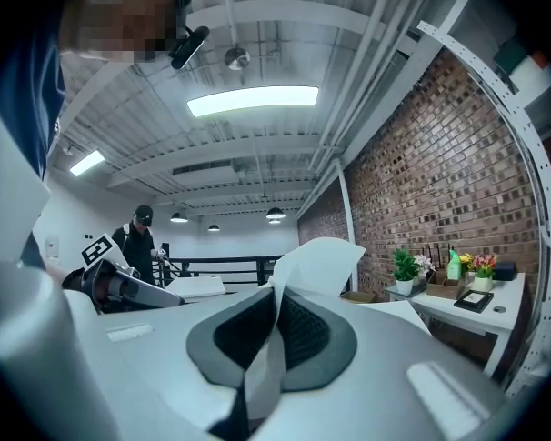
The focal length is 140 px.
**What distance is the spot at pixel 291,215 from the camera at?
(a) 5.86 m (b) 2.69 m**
a

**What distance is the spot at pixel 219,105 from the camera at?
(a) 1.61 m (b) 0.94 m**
b

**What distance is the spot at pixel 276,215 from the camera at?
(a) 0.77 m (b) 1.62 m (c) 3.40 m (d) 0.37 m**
c

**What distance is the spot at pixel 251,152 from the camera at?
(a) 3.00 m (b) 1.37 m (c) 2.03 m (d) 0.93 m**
c

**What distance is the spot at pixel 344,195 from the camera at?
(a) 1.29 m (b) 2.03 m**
b

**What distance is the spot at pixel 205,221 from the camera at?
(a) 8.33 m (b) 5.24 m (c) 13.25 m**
b

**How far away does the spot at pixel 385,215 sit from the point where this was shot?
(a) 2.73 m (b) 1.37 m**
b

